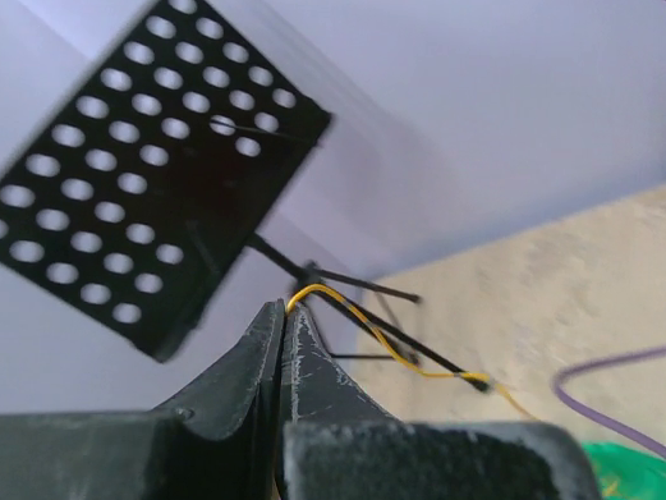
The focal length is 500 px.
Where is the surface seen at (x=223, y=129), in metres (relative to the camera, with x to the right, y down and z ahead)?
(-0.141, -0.154, 0.628)

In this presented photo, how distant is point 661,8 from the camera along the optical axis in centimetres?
60.2

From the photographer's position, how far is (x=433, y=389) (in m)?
0.85

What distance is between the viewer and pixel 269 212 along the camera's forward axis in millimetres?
659

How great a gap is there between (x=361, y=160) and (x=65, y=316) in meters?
0.55

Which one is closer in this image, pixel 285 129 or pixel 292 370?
pixel 292 370

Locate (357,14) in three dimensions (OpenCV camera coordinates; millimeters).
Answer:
(34, -335, 697)

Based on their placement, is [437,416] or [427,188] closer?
[437,416]

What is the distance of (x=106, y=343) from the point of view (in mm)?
737

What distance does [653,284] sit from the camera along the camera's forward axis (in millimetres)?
695

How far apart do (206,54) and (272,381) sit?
23.93 inches

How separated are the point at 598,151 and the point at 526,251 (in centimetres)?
20.2

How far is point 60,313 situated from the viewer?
0.70 metres

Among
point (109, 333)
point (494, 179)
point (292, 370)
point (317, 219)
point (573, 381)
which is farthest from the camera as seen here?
point (317, 219)

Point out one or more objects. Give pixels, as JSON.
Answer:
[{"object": "thin orange-yellow wire", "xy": [385, 344]}]

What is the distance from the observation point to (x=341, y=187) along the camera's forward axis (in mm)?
974

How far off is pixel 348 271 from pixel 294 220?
0.613ft

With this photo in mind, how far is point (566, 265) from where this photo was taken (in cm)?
80.9
